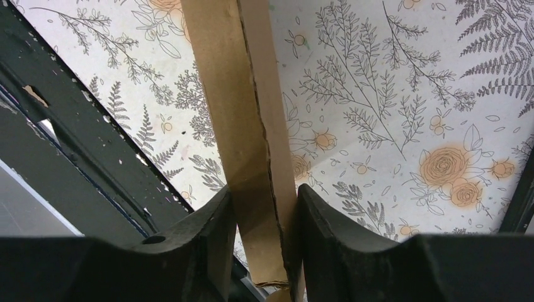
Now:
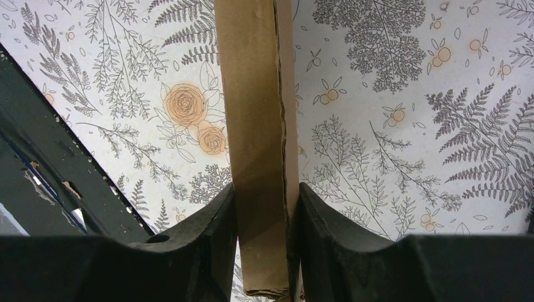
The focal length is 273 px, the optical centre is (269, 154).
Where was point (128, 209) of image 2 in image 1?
[106, 119]
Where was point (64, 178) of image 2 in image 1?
[25, 82]
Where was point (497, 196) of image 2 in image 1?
[513, 93]
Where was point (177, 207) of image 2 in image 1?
[162, 114]
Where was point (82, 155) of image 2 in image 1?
[42, 51]
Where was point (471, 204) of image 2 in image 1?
[485, 103]
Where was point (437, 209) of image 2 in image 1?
[448, 110]
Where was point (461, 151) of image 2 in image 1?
[482, 39]
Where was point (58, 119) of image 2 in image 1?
[6, 3]
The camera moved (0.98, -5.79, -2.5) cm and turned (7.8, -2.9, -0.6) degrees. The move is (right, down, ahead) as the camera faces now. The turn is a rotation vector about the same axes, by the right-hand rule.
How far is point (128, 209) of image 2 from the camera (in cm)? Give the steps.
Match in image 1: (106, 119)
Lens distortion: small
Corrected for the turn = (106, 119) rotated by (-7.8, 2.9, 0.6) degrees = (126, 155)
Disparity in y = 155 − 209 = -54 px
Pixels from centre = 155 − 154 = 1 px
Depth = (focal length × move down − pixels from centre × move ahead) / disparity = (273 × (-5.79) − 1 × (-2.5)) / (-54) = (-1580.67 − (-2.5)) / (-54) = -1578.17 / (-54) = 29.2 cm
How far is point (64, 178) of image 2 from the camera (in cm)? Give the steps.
Match in image 1: (25, 82)
Lens distortion: small
Corrected for the turn = (25, 82) rotated by (-7.8, 2.9, 0.6) degrees = (55, 120)
Disparity in y = 120 − 178 = -58 px
Pixels from centre = 120 − 154 = -34 px
Depth = (focal length × move down − pixels from centre × move ahead) / disparity = (273 × (-5.79) − (-34) × (-2.5)) / (-58) = (-1580.67 − 85) / (-58) = -1665.67 / (-58) = 28.7 cm
